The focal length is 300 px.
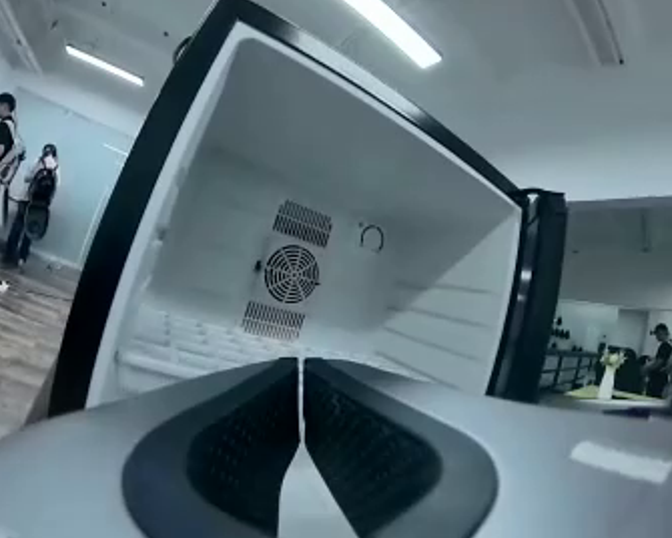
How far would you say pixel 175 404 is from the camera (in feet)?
0.24

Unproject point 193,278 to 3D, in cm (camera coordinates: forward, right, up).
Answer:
(34.1, -16.9, -1.4)

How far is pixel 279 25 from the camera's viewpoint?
166 mm

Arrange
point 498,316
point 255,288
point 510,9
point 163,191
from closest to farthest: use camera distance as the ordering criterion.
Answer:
point 163,191 < point 498,316 < point 255,288 < point 510,9

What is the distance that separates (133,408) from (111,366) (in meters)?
0.11

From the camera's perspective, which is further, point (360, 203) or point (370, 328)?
point (370, 328)

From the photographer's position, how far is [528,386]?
1.011 feet

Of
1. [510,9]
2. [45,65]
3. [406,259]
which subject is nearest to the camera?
[406,259]

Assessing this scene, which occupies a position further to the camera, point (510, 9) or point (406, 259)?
point (510, 9)

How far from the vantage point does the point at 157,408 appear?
0.07 meters

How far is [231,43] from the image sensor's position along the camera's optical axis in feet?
0.50

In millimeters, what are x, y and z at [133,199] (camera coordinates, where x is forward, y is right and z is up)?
(138, -109, 34)

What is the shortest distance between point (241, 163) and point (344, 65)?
197mm

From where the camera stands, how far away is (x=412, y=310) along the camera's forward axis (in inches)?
17.31

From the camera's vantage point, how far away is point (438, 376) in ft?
1.23

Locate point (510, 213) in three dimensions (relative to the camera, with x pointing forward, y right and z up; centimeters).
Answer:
(34.1, 21.3, 6.1)

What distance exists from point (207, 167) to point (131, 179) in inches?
8.38

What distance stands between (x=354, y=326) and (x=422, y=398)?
39.4cm

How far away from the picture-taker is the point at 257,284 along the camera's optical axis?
1.263 ft

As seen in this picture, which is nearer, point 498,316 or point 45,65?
point 498,316

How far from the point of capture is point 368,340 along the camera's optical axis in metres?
0.48

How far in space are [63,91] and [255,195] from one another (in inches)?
195.48

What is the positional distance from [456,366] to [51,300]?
3.31 m
